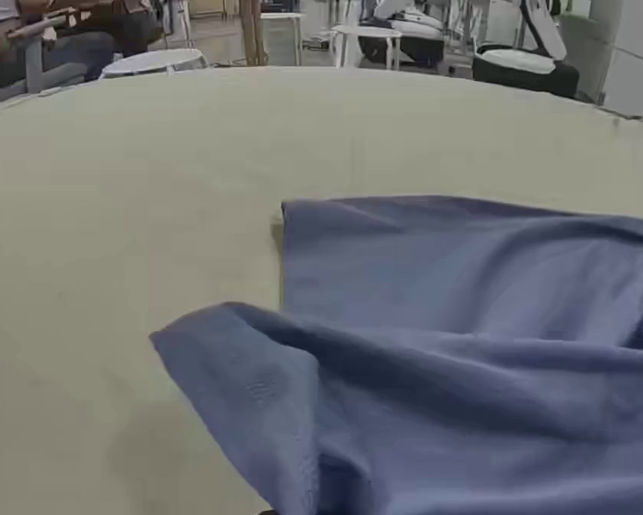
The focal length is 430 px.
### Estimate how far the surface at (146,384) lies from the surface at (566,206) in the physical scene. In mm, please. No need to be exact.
405

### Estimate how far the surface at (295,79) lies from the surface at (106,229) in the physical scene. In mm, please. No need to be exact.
527

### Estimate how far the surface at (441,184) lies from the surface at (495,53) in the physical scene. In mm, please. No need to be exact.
2763

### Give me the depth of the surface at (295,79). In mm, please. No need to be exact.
742

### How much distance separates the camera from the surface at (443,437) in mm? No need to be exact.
167

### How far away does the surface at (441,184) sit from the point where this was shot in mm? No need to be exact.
404

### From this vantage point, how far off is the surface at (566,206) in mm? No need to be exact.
396

